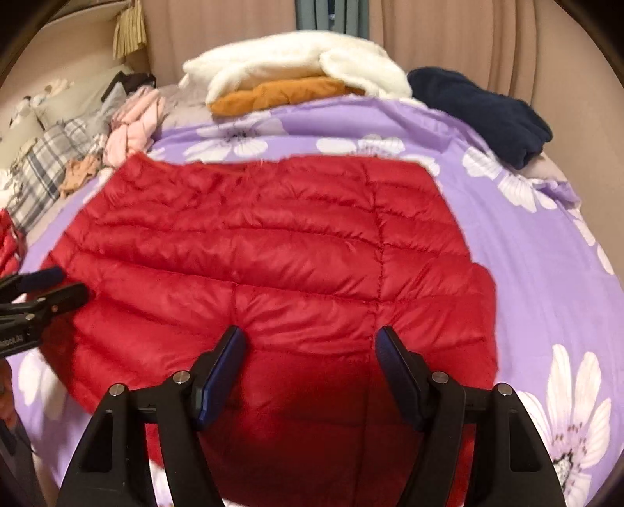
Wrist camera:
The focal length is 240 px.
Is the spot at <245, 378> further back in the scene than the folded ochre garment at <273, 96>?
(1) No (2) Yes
1
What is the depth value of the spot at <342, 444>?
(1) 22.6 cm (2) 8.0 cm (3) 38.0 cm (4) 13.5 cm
2
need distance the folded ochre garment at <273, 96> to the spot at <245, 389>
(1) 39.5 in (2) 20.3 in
2
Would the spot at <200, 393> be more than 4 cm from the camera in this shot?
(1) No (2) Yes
2
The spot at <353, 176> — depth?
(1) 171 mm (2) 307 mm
1
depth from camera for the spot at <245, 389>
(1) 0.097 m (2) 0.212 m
1
